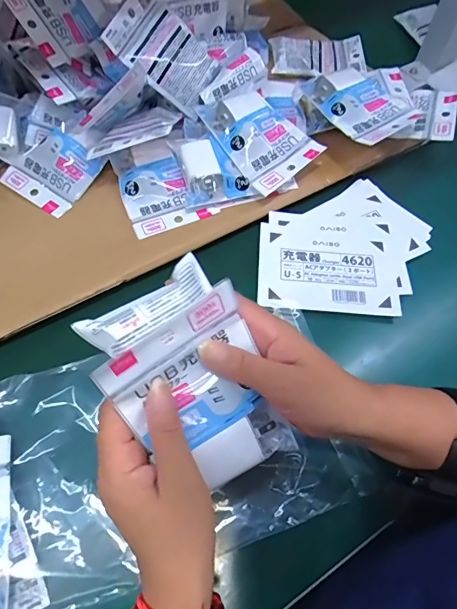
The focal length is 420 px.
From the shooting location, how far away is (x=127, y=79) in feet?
1.393

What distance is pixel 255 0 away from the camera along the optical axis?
2.377 feet

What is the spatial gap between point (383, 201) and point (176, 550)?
1.414ft

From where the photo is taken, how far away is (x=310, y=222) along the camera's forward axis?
478 mm

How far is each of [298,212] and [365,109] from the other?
150mm

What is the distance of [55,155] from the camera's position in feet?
1.587

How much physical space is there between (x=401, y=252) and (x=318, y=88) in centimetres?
22.4

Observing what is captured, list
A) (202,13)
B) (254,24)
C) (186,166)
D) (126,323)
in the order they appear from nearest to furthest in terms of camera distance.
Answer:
(126,323) → (186,166) → (202,13) → (254,24)

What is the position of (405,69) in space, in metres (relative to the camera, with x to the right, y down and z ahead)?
(0.284, -0.377, 0.667)

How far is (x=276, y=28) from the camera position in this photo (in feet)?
2.375

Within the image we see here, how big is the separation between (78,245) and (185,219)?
13.6 centimetres

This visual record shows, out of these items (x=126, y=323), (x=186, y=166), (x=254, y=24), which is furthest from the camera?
(x=254, y=24)

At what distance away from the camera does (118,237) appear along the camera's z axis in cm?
50.3

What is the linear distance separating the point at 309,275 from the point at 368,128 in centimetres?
18.4

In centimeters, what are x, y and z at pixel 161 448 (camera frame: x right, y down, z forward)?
(-4.0, 8.7, 24.9)

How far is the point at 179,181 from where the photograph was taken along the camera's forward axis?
48.2 cm

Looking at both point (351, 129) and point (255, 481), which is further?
point (351, 129)

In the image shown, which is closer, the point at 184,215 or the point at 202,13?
the point at 184,215

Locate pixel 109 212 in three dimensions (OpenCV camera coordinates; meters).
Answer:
(-0.143, -0.111, 0.503)

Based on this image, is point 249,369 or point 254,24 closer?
point 249,369

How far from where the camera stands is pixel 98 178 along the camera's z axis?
0.495m

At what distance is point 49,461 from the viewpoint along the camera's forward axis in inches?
13.69

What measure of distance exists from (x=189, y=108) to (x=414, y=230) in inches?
12.11
